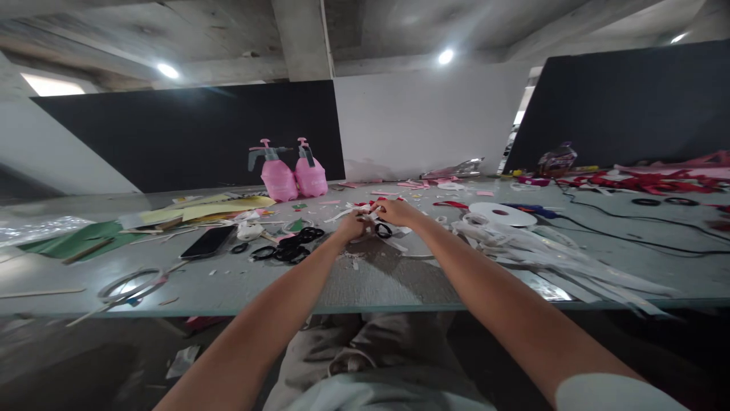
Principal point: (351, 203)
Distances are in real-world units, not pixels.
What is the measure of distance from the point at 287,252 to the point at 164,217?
1.966 ft

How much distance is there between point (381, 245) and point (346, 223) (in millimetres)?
106

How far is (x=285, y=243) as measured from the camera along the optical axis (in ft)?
1.368

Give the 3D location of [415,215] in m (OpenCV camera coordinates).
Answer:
(0.128, 0.032, 0.363)

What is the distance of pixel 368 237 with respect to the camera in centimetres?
44.2

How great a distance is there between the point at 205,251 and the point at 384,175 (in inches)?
32.74

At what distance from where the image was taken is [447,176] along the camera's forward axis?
95.8 centimetres

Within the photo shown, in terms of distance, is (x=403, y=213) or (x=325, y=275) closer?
(x=325, y=275)

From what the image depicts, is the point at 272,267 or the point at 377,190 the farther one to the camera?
the point at 377,190

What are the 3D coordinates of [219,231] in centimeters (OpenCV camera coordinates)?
(-39.3, 10.7, 53.4)

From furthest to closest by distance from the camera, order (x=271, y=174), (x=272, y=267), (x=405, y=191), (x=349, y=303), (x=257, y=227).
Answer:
(x=405, y=191)
(x=271, y=174)
(x=257, y=227)
(x=272, y=267)
(x=349, y=303)

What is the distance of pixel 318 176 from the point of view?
750 mm

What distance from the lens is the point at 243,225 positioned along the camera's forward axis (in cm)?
54.8

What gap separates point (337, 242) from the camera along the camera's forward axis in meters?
0.359

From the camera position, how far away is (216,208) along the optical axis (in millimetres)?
709

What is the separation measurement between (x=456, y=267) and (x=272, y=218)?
546mm

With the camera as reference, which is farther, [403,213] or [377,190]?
[377,190]

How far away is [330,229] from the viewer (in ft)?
1.673

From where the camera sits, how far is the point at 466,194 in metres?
0.716

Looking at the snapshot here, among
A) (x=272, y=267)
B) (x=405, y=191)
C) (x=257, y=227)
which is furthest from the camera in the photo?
(x=405, y=191)

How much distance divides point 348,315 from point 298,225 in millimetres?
337

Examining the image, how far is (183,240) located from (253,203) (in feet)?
0.960

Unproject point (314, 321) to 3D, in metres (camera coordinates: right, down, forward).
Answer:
(-0.087, 0.361, 0.415)
